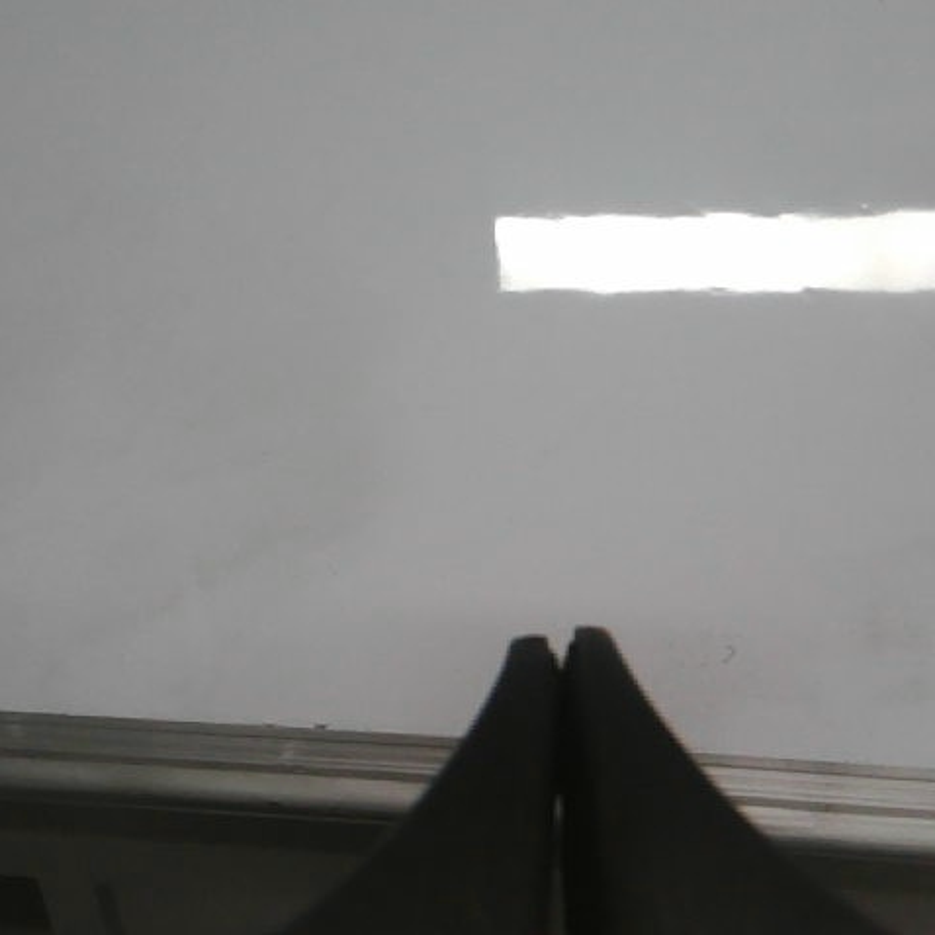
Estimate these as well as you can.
The rail seen at <171, 748> sits 7.0 inches from the gripper's fingertips.
